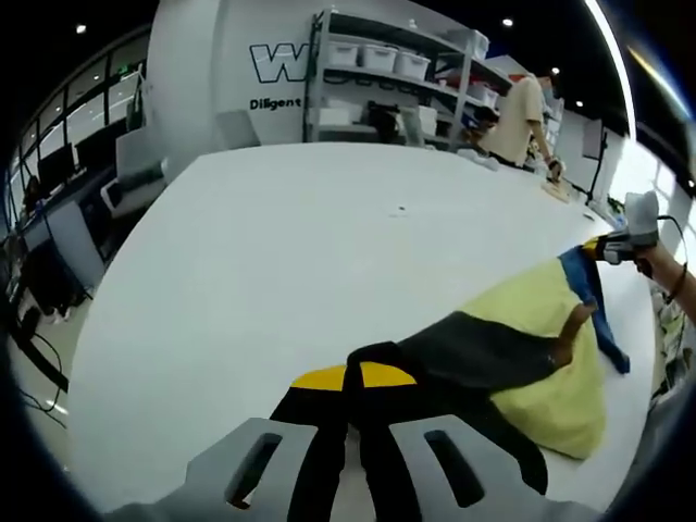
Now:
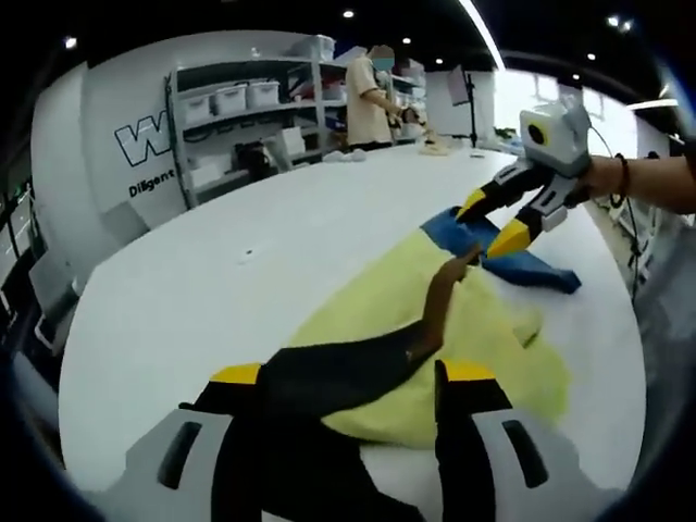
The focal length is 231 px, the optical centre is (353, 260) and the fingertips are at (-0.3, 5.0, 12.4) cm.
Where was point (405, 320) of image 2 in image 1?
[548, 332]
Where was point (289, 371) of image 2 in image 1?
[467, 333]
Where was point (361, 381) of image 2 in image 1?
[520, 364]
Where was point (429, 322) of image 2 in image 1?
[563, 340]
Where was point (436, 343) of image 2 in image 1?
[568, 359]
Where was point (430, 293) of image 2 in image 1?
[567, 321]
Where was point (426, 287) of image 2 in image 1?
[566, 316]
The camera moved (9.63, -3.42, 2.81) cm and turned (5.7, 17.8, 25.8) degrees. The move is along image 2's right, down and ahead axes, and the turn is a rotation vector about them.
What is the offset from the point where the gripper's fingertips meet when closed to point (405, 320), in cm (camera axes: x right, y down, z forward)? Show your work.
Match in image 1: (548, 332)
Lens distortion: too large to triangulate
Depth by eye ≈ 16.6 cm
Right of the camera ≈ 3.9 cm
Down from the camera ≈ 4.4 cm
From the fingertips = (right, down, depth) - fingertips = (3.9, 4.4, 16.6) - (-0.3, 5.0, 12.4) = (4.2, -0.6, 4.2) cm
Would the fingertips close on that exact spot? no
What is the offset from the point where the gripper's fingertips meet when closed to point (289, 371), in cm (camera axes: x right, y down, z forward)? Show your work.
Match in image 1: (467, 333)
Lens distortion: too large to triangulate
Depth by eye ≈ 14.7 cm
Right of the camera ≈ -4.5 cm
Down from the camera ≈ 7.9 cm
From the fingertips = (right, down, depth) - fingertips = (-4.5, 7.9, 14.7) - (-0.3, 5.0, 12.4) = (-4.2, 2.9, 2.3) cm
Would the fingertips close on that exact spot? no
